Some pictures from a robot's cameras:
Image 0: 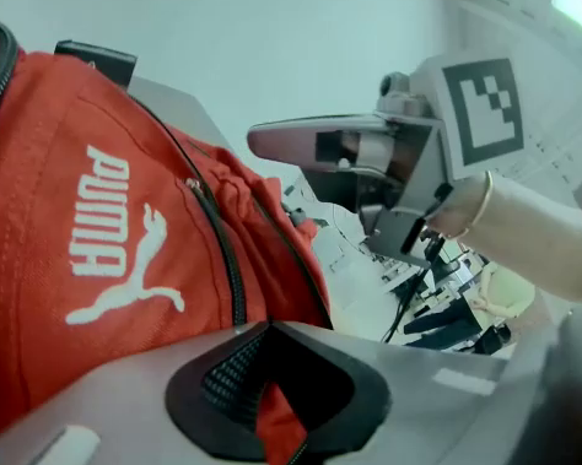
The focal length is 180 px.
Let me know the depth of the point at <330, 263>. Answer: 73.9in.
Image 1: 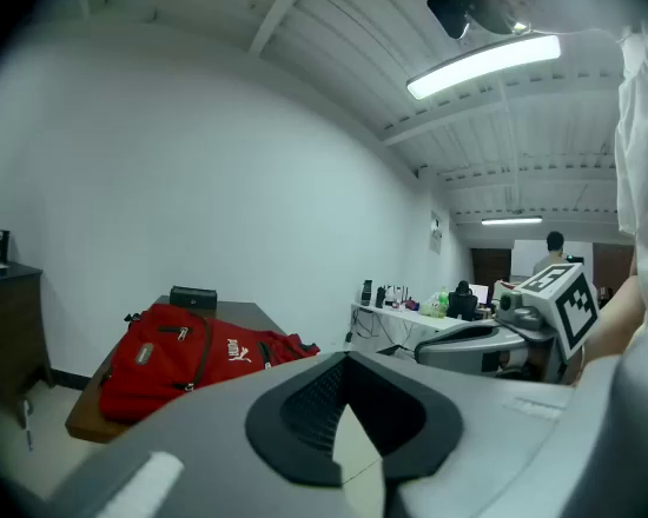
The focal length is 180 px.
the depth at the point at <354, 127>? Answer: 65.1in.
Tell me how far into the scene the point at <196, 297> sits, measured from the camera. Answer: 31.4in.
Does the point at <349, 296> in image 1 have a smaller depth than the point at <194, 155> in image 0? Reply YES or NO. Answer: NO.
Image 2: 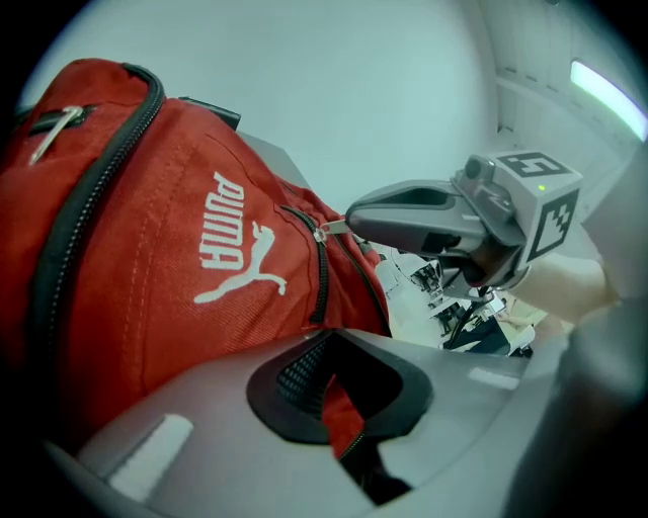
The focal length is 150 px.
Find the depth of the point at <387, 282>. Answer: 69.4in.
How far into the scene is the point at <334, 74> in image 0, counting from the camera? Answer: 34.6in.
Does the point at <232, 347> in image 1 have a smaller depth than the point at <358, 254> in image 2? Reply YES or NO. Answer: NO.
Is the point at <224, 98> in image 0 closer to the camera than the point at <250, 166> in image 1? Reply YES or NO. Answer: YES.
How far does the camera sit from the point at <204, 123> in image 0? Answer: 17.7in.
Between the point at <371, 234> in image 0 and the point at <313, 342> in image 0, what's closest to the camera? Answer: The point at <313, 342> in image 0.
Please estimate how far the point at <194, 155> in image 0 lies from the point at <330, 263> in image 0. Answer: 70.6in.
